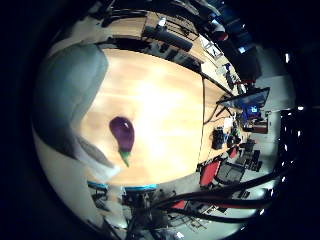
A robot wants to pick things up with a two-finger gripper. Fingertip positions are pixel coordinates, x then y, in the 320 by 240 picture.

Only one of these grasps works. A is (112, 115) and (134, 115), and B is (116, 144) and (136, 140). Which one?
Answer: B

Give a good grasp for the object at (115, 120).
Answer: [[115, 142], [136, 135]]

